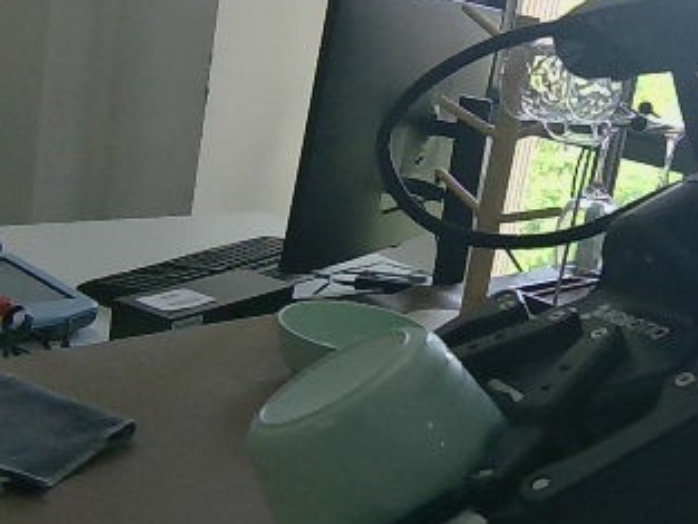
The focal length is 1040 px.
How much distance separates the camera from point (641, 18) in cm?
27.7

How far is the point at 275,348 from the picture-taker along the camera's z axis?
973mm

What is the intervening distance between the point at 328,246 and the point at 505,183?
0.797 ft

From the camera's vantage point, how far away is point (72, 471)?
27.13 inches

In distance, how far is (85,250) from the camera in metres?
1.556

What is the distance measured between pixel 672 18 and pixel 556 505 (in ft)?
0.441

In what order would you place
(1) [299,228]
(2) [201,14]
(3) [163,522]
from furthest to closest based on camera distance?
(2) [201,14], (1) [299,228], (3) [163,522]

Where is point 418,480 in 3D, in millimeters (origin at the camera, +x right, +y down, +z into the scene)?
(16, 51, 243)

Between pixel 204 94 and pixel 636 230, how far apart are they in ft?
7.348

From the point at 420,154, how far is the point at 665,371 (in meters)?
1.070

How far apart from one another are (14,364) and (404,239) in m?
0.615

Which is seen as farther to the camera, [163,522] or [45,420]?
[45,420]

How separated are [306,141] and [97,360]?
1.086ft

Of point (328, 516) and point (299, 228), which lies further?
point (299, 228)

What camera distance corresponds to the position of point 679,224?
28.1 cm

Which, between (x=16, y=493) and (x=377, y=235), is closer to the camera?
(x=16, y=493)

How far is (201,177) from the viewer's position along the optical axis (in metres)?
2.533

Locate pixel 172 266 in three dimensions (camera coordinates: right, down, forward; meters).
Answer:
(-0.242, 0.006, 1.484)

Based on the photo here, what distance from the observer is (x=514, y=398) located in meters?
0.268

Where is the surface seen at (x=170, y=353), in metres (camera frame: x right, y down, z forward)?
(-0.152, 0.079, 0.923)

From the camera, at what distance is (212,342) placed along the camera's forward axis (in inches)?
37.89

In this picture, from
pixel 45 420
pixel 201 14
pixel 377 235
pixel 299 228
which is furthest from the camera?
pixel 201 14

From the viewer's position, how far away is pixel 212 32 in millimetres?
2408
